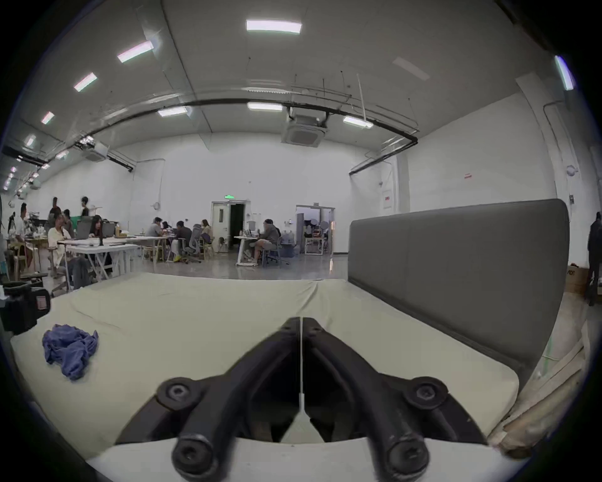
Say how far the spot at pixel (249, 163) is from the spot at pixel (168, 329). [centimeters] A rough figure will do. Digits only.
746

Which sits in front relative to the camera, the spot at pixel (446, 248) or the spot at pixel (196, 360)?
spot at pixel (196, 360)

What depth does the camera see the spot at pixel (249, 163) at in centimeters? A rough figure will do. Digits only.
683

distance camera the spot at pixel (181, 356)
[centimeters] A rough figure will do. Digits only.
39

how far away is the spot at pixel (168, 329) from the camera in this shot
[centimeters] A rough figure will do. Digits only.
51

